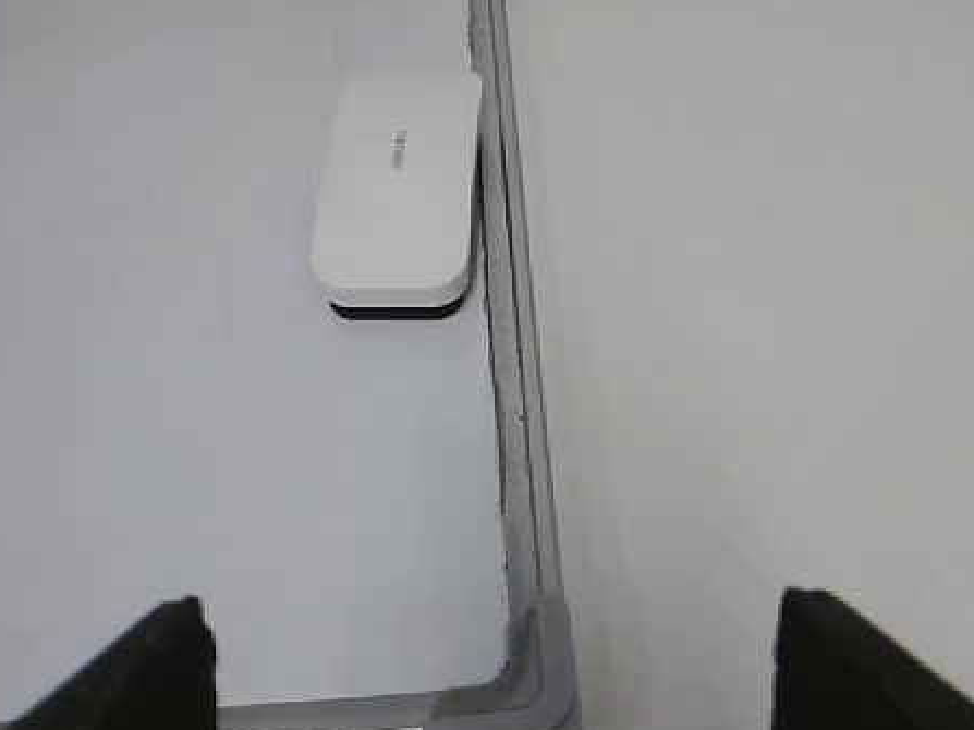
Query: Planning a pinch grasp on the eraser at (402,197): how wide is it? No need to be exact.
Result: Approx. 3 inches
